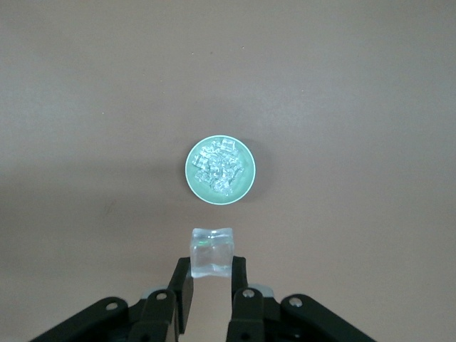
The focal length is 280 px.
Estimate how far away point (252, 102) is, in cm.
56.0
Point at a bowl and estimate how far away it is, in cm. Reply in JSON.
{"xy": [243, 182], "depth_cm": 55.3}
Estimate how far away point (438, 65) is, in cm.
54.1
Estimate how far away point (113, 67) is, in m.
0.557
